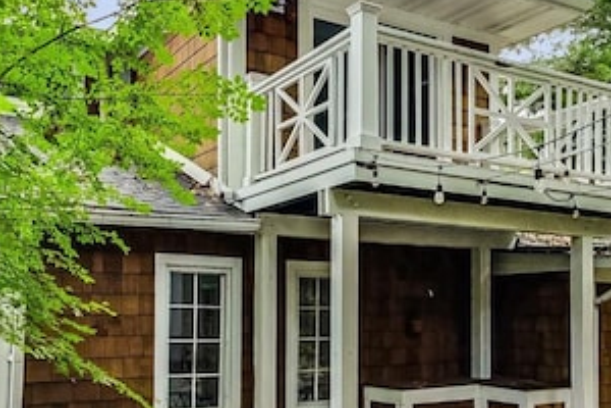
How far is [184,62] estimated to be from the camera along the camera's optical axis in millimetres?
8787

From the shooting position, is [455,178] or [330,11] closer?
[455,178]

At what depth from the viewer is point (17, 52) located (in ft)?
8.54

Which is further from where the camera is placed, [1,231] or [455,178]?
[455,178]

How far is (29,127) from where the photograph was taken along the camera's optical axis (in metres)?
3.00

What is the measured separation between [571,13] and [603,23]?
3.53 meters

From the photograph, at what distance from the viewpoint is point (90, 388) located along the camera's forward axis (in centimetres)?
668

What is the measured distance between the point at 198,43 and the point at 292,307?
3082mm

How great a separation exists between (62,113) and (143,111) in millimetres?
314

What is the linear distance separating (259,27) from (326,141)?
2449 mm

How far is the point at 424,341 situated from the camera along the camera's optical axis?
8586mm

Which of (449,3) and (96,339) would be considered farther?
(449,3)

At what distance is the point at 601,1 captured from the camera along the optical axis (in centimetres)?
1164

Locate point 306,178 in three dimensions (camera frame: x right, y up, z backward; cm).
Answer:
(1, 21, -632)

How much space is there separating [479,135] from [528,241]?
140cm

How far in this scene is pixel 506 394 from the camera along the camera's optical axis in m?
7.64

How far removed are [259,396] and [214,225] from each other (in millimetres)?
1705

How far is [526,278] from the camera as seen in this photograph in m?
8.52

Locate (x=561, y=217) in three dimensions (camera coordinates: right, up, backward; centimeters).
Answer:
(248, -13, -727)

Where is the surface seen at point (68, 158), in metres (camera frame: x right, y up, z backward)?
(-0.98, 0.19, -3.14)

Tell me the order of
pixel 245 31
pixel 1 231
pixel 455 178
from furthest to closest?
pixel 245 31, pixel 455 178, pixel 1 231

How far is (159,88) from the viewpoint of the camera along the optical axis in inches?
125

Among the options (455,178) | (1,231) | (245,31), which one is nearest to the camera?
(1,231)
